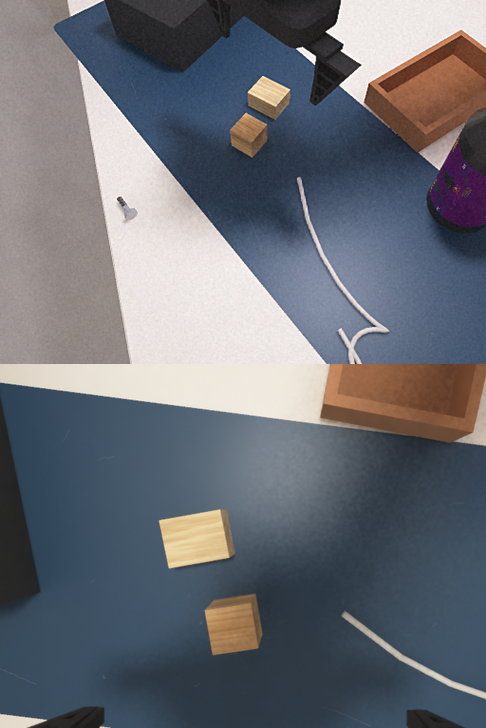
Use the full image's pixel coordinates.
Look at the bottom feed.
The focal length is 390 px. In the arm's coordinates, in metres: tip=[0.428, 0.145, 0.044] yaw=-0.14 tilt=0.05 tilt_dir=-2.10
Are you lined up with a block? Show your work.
Block: at (234, 624)
Where the gripper would land: (276, 613)
Error right in the image ≈ -0.025 m
Error up in the image ≈ 0.000 m
Image right, in the arm's axes = (cos(yaw), sin(yaw)) = (cos(-0.14), sin(-0.14)) = (0.990, -0.140)
Image up, in the arm's axes = (-sin(yaw), cos(yaw)) = (0.140, 0.990)
Move = error right × image right + error up × image up = -0.025 × (0.990, -0.140) + 0.000 × (0.140, 0.990) = (-0.025, 0.004) m
New position = tip + move = (0.428, 0.145) + (-0.025, 0.004) = (0.403, 0.149) m
Distance to move = √((-0.025)² + 0.004²) = 0.025 m
Lined up (within 0.02 m)? 0.025 ≥ 0.02, so no
